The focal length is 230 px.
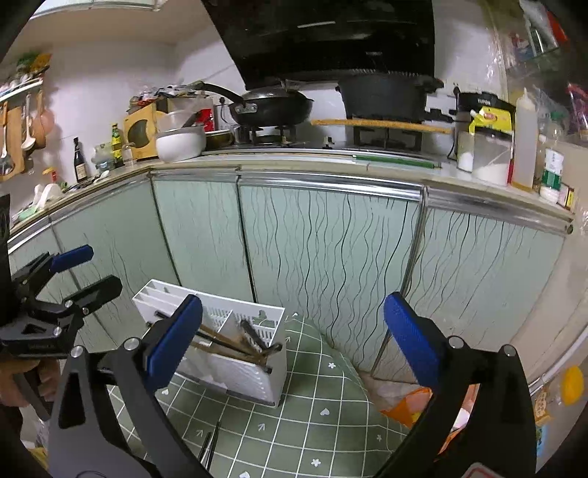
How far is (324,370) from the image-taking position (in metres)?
0.370

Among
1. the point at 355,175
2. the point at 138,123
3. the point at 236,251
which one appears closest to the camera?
the point at 355,175

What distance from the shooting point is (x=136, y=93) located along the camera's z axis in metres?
0.885

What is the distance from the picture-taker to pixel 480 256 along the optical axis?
1.163ft

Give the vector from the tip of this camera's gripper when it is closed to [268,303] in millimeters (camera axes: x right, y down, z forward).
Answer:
(-80, 191, 601)

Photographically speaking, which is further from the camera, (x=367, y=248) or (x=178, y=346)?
(x=367, y=248)

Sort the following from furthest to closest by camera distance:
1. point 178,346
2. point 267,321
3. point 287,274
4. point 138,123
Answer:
point 138,123, point 287,274, point 267,321, point 178,346

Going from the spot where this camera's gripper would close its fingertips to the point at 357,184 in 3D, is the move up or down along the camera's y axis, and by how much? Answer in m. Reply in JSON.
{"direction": "up", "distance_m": 0.140}

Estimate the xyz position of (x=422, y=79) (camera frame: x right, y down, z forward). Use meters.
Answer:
(0.359, -0.426, 0.432)

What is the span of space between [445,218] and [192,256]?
830mm

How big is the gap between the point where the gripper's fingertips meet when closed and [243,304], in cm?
19.2

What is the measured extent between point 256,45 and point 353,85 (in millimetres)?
536

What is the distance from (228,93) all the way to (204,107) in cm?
61.7

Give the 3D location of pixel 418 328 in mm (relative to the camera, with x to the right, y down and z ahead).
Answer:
(52, 39, 77)

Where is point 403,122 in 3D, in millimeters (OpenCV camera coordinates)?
(290, -290, 481)

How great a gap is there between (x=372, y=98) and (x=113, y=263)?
1032 mm

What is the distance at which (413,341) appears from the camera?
7.7 centimetres

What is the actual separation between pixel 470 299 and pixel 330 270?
0.375 m

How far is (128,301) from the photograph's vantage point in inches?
28.07

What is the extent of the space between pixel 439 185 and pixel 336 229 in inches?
9.73

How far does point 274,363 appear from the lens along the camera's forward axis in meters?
0.257

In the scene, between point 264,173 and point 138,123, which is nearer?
point 264,173

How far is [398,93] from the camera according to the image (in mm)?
492

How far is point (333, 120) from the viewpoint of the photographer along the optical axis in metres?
0.563

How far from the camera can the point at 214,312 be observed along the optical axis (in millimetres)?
320

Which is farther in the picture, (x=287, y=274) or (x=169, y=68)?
(x=169, y=68)

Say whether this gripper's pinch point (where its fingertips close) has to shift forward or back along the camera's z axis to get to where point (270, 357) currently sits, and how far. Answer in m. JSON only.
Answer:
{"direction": "forward", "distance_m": 0.108}
